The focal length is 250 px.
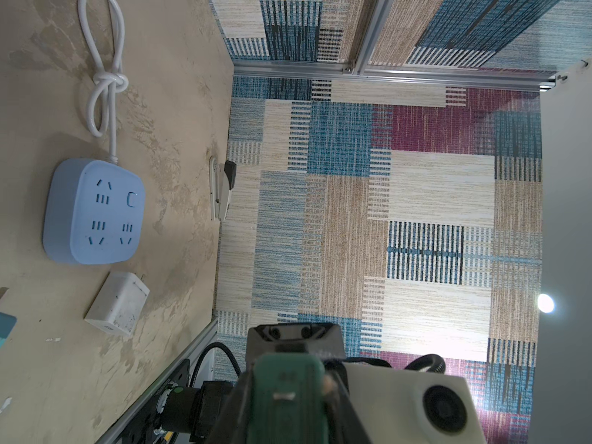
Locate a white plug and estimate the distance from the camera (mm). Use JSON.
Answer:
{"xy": [117, 303], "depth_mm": 282}

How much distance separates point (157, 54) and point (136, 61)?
0.187ft

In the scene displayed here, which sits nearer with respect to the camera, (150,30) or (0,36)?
(0,36)

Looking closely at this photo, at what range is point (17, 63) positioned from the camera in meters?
0.186

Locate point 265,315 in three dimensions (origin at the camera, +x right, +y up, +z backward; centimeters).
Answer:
(-9.6, -26.6, -76.7)

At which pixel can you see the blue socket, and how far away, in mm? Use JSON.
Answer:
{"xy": [94, 211], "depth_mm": 237}

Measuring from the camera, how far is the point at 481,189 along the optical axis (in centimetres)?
75.3

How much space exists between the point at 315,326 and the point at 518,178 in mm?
887

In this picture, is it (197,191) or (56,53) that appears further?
(197,191)

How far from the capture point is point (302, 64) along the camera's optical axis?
2.461 feet

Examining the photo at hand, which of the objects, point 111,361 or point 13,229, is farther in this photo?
point 111,361

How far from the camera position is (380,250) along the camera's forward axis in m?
0.758

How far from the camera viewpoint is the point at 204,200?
596 mm

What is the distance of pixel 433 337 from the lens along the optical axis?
29.67 inches

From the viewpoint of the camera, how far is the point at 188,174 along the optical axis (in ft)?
1.622

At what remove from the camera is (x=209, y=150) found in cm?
59.6

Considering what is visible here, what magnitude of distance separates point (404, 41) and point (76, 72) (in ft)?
2.343

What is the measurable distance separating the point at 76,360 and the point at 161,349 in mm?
195

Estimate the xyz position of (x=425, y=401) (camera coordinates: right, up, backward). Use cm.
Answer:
(7.8, -10.1, -15.6)
